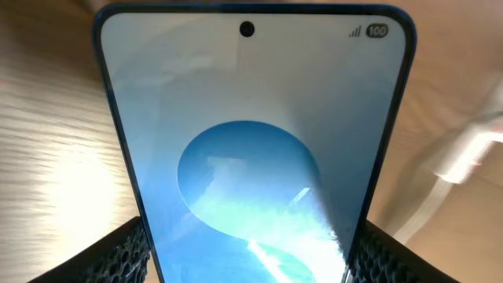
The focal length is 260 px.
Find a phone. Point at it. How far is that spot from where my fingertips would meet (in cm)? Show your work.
Where the fingertips would meet: pixel (250, 232), depth ≈ 9.5 cm
Phone: pixel (254, 87), depth ≈ 6.6 cm
Forward = object depth − fingertip depth = 6.6 − 9.5 = -2.9 cm
Right of the fingertips ≈ 0.1 cm
Down from the fingertips ≈ -4.8 cm
Straight-line distance = √(forward² + right² + down²) = √((-2.9)² + 0.1² + (-4.8)²) = 5.6 cm
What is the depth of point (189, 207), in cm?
8.4
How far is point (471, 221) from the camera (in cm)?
55.5
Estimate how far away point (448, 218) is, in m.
0.574
